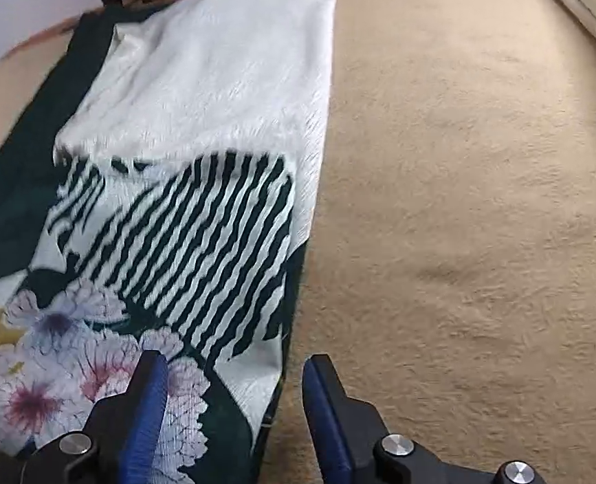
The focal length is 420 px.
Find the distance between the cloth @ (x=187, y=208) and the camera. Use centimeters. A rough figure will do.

Around 18 centimeters

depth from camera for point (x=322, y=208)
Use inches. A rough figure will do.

Around 7 inches

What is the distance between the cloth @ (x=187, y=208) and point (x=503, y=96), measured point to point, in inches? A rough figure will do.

Around 7 inches

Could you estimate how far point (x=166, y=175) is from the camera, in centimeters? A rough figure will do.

Around 20 centimeters

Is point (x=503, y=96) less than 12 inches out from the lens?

Yes

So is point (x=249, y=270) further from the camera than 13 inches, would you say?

No

